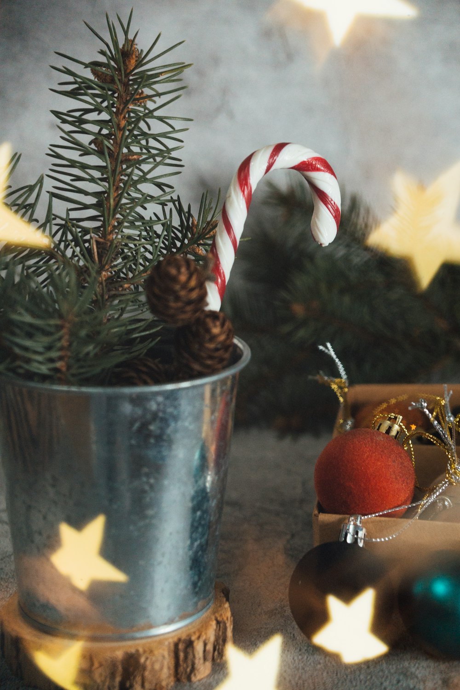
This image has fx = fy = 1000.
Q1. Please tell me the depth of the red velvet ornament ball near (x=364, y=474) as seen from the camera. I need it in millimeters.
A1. 498 millimeters

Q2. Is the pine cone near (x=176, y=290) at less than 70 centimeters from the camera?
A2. Yes

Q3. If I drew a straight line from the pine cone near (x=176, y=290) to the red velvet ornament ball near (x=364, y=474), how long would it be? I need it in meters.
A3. 0.148 meters

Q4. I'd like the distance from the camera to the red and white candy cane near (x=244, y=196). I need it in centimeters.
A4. 47.2 centimeters

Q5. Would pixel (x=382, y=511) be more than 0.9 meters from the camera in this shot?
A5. No

